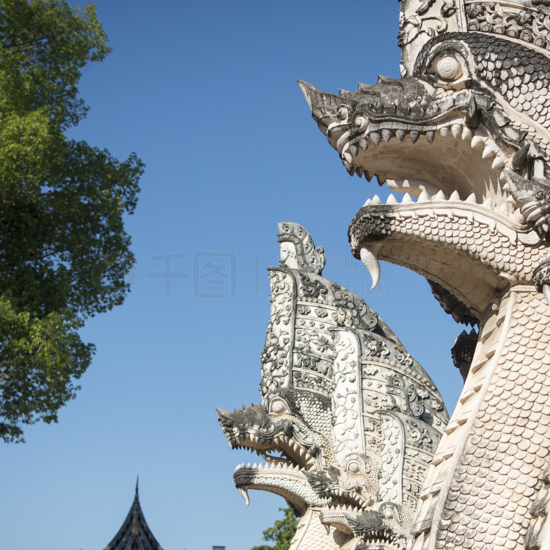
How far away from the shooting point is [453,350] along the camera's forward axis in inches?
194

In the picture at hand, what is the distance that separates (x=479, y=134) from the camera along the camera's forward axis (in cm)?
384

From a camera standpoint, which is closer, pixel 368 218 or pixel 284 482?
pixel 368 218

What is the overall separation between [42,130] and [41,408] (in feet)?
13.7

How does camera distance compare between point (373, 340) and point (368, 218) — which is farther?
point (373, 340)

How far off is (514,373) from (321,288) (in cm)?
698

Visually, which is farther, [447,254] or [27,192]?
[27,192]

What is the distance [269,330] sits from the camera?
417 inches

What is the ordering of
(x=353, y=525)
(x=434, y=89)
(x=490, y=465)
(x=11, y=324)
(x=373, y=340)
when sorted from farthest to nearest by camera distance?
(x=11, y=324), (x=373, y=340), (x=353, y=525), (x=434, y=89), (x=490, y=465)

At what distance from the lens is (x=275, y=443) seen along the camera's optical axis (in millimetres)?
9633

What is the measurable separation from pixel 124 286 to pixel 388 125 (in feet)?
30.8

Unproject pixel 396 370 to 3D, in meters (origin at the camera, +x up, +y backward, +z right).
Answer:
(-1.14, -8.49, 1.44)

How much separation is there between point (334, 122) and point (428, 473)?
195 centimetres

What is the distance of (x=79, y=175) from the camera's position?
40.7ft

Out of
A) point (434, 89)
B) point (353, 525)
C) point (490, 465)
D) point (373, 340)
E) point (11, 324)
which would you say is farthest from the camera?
point (11, 324)

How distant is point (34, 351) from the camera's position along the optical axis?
10500mm

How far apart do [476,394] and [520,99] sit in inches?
65.6

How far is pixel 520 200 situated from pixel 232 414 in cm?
694

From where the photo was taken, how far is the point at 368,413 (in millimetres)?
8266

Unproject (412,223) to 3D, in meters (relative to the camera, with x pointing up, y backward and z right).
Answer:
(0.26, -3.67, 0.71)

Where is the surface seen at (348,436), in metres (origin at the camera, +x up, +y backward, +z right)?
(-1.87, -8.25, 0.85)

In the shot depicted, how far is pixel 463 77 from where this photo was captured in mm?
3922

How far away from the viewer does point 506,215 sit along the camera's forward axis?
12.3ft
